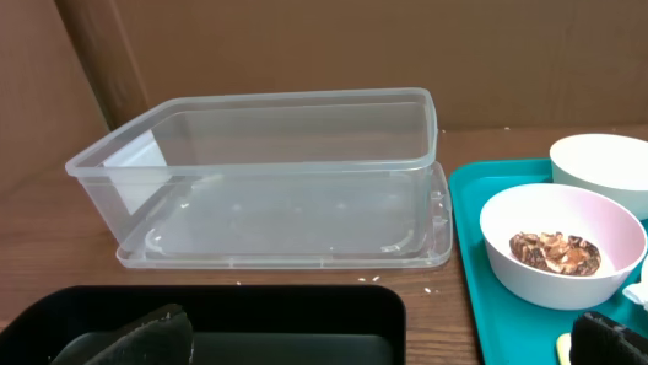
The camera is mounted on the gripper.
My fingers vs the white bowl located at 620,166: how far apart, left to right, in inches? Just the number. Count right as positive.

10

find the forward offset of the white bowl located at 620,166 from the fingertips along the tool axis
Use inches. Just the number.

12

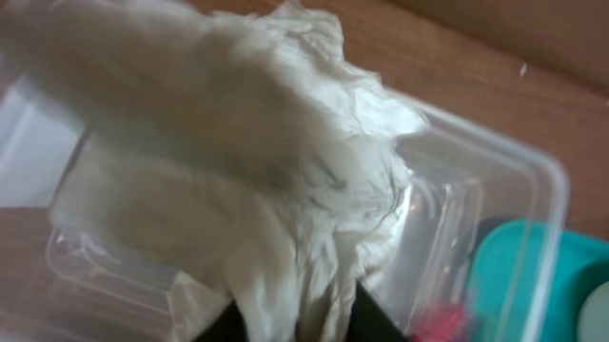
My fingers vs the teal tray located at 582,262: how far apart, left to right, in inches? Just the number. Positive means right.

10

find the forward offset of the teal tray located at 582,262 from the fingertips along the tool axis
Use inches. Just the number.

6

